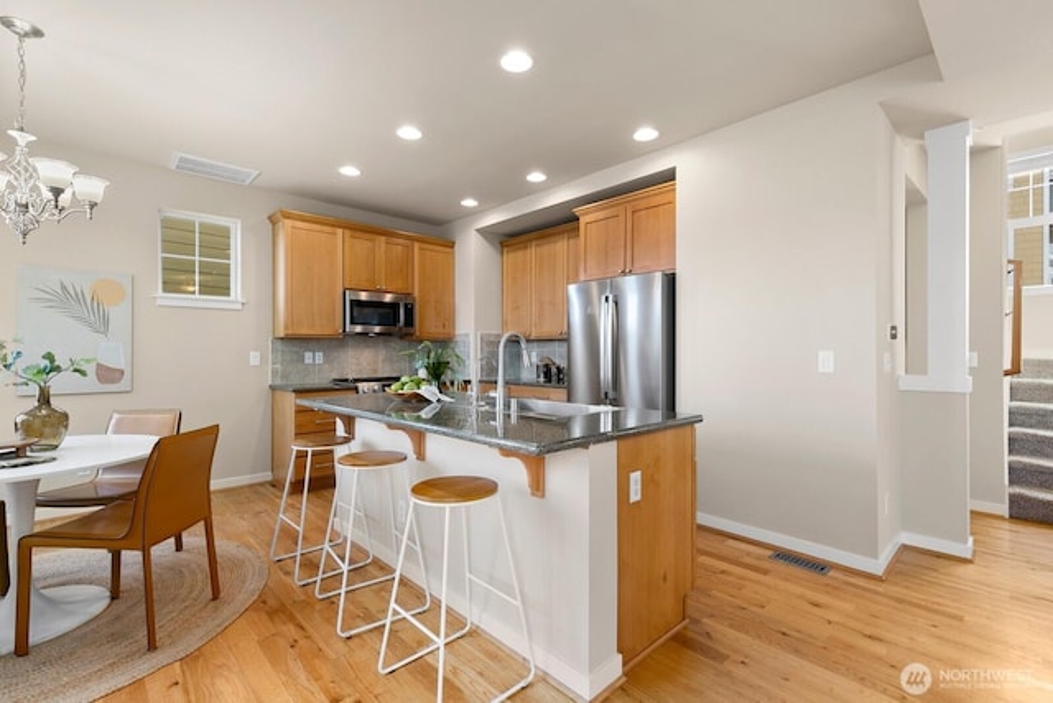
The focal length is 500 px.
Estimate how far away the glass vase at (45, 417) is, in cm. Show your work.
Endpoints: (50, 386), (16, 435)
Physical size ≈ 27.7 cm
Size in the image = √((50 - 16)² + (435 - 386)²) = 60 px
Distance = focal length × physical size / size in the image = 500 × 27.7 / 60 = 230.8 cm
